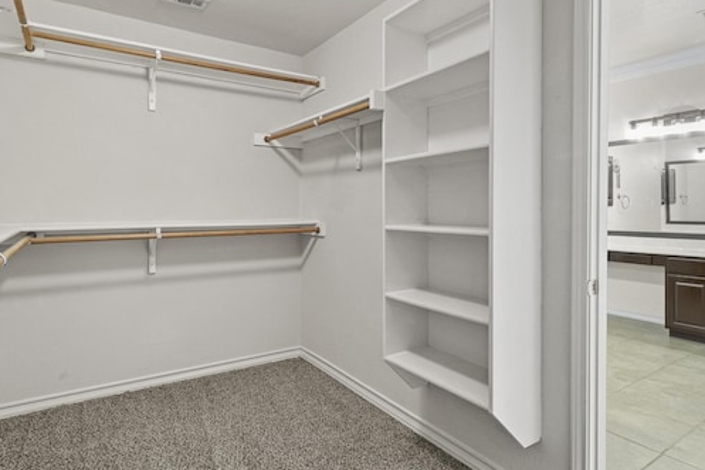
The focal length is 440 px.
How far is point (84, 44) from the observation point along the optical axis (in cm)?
243

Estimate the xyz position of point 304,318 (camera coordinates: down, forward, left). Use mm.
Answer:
(671, 3619, 393)

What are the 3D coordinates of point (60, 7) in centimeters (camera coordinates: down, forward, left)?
(-138, 260, 178)

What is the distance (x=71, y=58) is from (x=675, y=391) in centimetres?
443

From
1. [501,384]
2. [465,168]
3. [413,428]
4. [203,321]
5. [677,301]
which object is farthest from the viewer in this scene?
[677,301]

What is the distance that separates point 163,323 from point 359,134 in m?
1.86

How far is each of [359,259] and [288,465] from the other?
126 centimetres

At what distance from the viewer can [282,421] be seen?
2587 millimetres

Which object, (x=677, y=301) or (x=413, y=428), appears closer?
(x=413, y=428)

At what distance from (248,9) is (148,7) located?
24.5 inches

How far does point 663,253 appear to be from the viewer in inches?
165

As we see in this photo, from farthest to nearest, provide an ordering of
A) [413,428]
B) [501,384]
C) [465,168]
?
[413,428] → [465,168] → [501,384]

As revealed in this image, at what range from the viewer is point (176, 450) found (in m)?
2.27

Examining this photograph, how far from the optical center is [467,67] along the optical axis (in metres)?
1.76

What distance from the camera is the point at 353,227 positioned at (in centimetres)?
298

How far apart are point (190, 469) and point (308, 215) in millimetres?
1919

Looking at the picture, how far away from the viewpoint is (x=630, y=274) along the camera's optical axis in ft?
15.7

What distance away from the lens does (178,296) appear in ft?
10.2

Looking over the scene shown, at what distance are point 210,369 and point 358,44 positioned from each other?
250 cm

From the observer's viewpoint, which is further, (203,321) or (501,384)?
(203,321)

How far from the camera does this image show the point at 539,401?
1.85 m

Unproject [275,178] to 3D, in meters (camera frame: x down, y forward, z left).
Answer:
(-0.45, 3.47, 0.61)

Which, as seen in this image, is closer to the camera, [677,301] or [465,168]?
[465,168]
